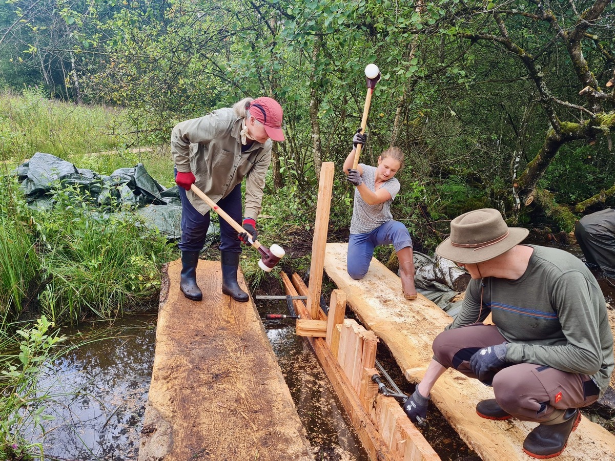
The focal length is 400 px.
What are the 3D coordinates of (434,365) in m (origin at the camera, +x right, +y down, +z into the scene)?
(0.74, 0.78, 2.34)

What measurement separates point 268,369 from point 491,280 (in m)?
1.48

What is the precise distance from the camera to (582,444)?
2.08 metres

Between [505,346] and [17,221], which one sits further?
[17,221]

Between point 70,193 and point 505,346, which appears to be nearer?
point 505,346

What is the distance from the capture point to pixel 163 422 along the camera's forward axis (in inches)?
81.7

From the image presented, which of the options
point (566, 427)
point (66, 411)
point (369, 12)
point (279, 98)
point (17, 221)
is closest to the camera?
point (566, 427)

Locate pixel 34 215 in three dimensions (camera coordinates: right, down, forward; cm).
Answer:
(-274, -15, 403)

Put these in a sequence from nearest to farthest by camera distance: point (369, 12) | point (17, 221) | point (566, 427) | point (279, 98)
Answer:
point (566, 427) → point (17, 221) → point (369, 12) → point (279, 98)

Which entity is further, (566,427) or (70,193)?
(70,193)

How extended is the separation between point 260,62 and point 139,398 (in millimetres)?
3450

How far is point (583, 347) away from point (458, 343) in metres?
0.60

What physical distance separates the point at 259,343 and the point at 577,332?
1949 millimetres

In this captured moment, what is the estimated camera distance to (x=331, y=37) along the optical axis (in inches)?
187

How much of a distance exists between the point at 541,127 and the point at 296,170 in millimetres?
4523

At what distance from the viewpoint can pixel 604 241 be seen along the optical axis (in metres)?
5.11

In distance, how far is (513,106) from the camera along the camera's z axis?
6.74 m

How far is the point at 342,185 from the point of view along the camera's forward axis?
569 cm

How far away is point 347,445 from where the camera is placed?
2.65 meters

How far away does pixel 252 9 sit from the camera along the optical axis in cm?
538

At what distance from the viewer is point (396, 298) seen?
3.79 metres

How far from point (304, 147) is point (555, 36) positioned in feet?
12.8

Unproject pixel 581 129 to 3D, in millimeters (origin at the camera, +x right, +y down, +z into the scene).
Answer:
(3614, -1336, 5309)
